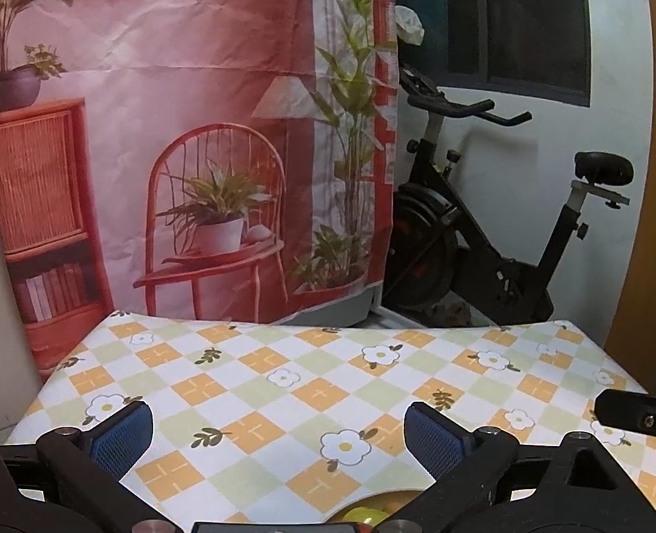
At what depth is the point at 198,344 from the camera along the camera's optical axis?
2.029 feet

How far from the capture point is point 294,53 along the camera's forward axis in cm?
105.4

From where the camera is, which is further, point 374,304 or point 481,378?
point 374,304

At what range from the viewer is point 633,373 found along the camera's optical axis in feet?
2.71

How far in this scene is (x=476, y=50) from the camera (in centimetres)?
161.0

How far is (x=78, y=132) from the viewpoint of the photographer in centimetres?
71.3

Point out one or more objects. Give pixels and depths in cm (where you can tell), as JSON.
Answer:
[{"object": "yellow-green fruit", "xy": [364, 515]}, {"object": "pink printed backdrop", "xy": [184, 125], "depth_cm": 89.5}, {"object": "checked flower tablecloth", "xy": [313, 378], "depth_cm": 55.7}, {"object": "exercise bike", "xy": [521, 288], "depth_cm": 132.1}]

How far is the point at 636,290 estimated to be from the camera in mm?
811

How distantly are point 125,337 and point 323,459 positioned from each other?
0.40 m

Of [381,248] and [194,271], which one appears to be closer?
[194,271]

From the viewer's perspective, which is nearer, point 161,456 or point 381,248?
point 161,456

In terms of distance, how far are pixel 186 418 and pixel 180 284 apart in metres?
0.60

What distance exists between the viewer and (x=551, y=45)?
4.392ft

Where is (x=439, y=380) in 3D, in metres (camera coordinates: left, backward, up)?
(-0.160, -0.565, -0.156)

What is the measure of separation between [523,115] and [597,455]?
1.56 m

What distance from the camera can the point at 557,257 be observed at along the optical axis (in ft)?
4.01

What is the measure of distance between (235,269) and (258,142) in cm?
34.5

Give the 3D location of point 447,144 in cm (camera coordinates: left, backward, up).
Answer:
(-52.0, -170.5, 52.6)
